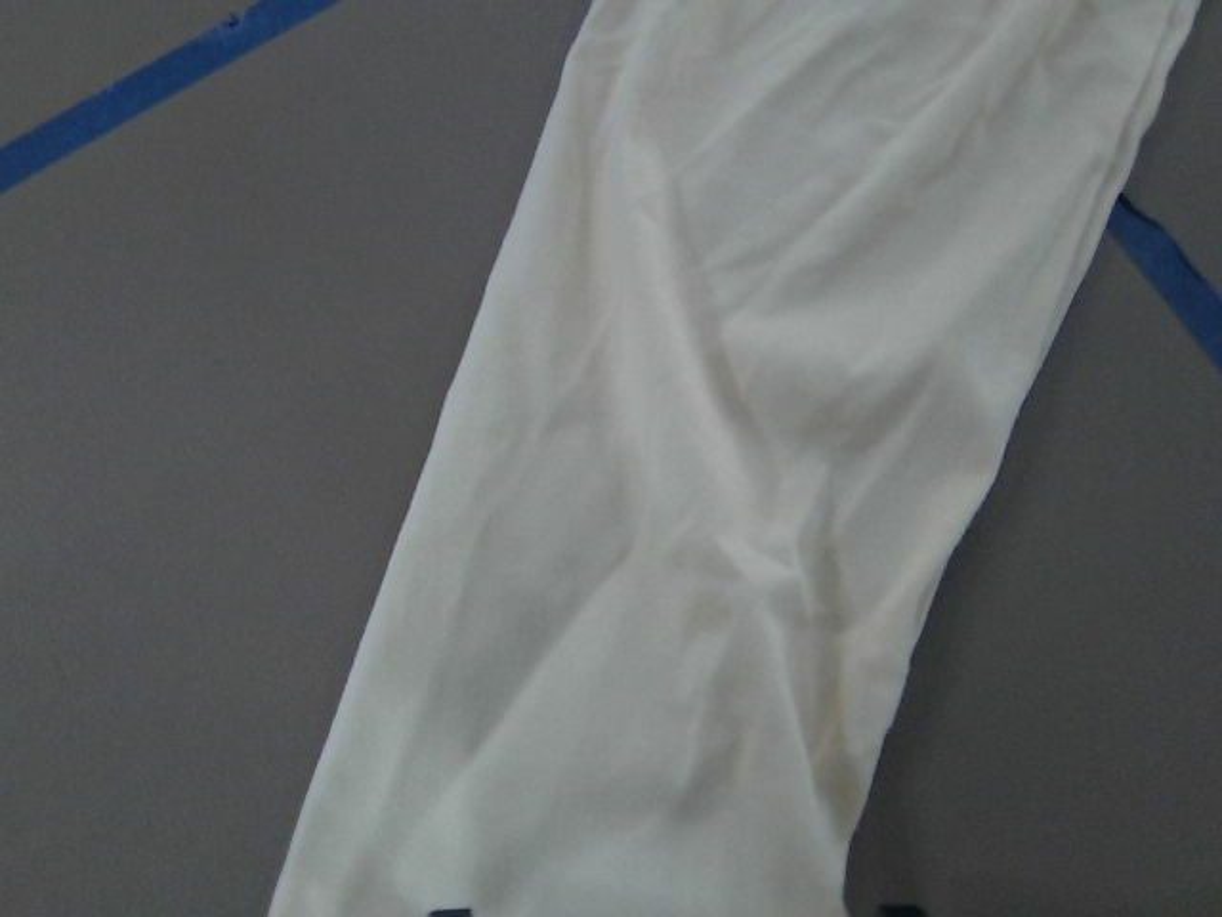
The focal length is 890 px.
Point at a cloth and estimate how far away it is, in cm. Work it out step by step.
Location: (808, 228)
Opposite edges: (463, 362), (958, 538)
Span in pixels = sqrt((958 - 463)^2 + (538 - 362)^2) = 525 px
Real span ≈ 10.2 cm
Distance = focal length * real span / span in pixels = 890 * 10.2 / 525 = 17.3 cm
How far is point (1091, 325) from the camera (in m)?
0.178
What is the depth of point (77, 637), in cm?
17.4
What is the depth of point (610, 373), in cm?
17.7
